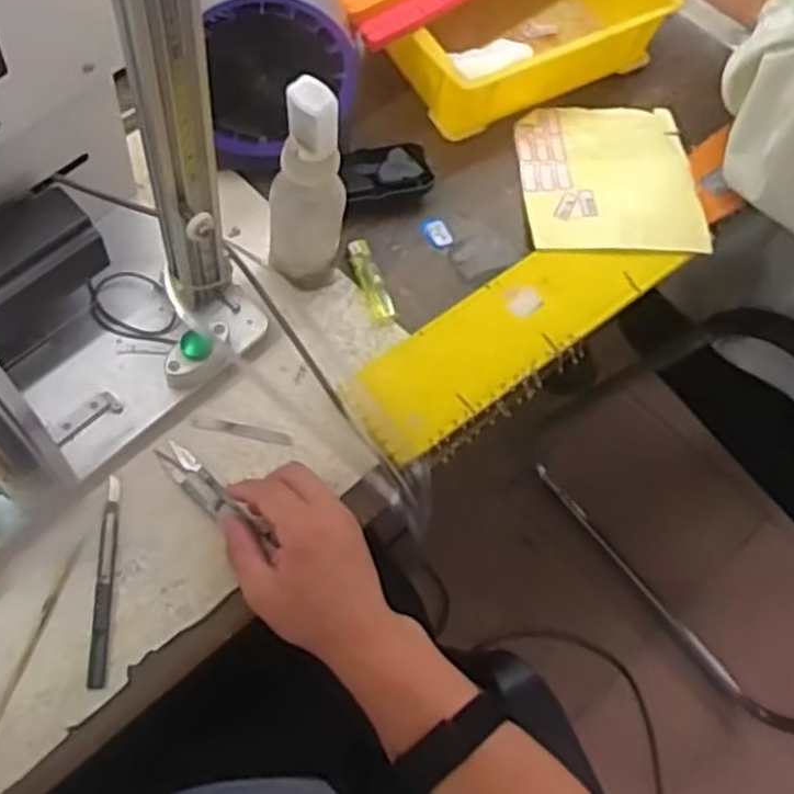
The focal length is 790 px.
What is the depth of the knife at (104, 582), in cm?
55.9
